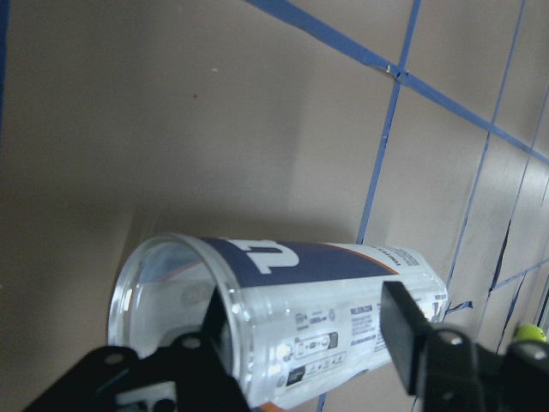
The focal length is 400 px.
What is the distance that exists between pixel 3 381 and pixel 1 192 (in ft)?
0.23

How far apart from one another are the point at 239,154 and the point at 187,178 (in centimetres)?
3.1

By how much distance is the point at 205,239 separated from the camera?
147 millimetres

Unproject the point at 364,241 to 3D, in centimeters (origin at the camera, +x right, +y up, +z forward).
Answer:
(6.6, -2.9, 31.6)

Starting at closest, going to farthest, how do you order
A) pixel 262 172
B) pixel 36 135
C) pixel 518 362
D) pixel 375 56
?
pixel 518 362 → pixel 36 135 → pixel 262 172 → pixel 375 56

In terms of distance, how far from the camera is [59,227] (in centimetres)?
14.7

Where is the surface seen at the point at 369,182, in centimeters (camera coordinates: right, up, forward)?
(6.5, 1.6, 29.7)

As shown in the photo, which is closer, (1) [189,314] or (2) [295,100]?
(1) [189,314]

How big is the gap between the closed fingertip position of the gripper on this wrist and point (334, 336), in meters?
0.02

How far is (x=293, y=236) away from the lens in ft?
0.81

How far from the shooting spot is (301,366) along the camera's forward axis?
0.476 ft

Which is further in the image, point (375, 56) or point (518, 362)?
point (375, 56)

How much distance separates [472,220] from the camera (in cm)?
50.6

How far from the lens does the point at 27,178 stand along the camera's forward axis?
13.5cm

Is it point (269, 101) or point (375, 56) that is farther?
point (375, 56)

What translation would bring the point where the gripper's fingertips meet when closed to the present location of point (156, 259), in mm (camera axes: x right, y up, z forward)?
(-61, 17, 2)

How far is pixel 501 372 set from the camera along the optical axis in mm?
102

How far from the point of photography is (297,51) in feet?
0.69

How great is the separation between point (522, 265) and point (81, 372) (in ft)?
3.03

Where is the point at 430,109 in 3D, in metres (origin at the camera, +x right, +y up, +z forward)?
(0.126, 0.080, 0.339)

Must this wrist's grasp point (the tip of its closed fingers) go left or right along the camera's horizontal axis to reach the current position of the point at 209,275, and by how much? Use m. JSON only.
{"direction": "left", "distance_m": 0.041}

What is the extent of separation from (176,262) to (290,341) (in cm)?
5.6

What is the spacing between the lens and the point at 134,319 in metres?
0.17

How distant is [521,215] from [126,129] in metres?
0.74

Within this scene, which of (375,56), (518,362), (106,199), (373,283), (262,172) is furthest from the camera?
(375,56)

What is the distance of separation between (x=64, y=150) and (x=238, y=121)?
0.08 m

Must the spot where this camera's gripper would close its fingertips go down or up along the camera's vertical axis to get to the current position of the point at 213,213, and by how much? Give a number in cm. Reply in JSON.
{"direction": "up", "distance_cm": 3.4}
